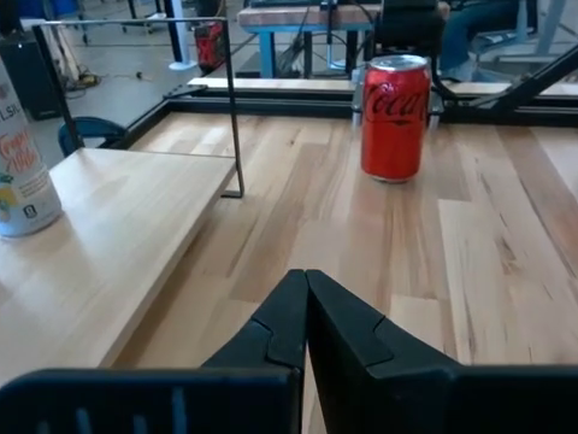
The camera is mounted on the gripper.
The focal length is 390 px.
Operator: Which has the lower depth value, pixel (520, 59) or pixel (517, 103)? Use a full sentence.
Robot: Comparing pixel (520, 59) and pixel (517, 103), the smaller distance from the camera belongs to pixel (517, 103).
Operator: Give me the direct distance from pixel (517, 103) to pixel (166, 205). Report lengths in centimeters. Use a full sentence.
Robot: The real-world distance between pixel (517, 103) and pixel (166, 205) is approximately 48.2 cm.
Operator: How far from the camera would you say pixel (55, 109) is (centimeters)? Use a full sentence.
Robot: Pixel (55, 109) sits 315.0 cm from the camera.
